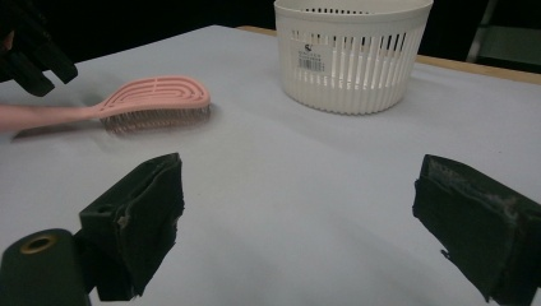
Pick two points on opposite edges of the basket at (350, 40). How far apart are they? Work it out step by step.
Real size: about 13.9 cm
Edges: (280, 57), (415, 57)
Size in pixels = 415 - 280 = 135 px
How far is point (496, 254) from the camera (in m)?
0.064
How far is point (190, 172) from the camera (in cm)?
23.9
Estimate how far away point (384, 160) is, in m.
0.236
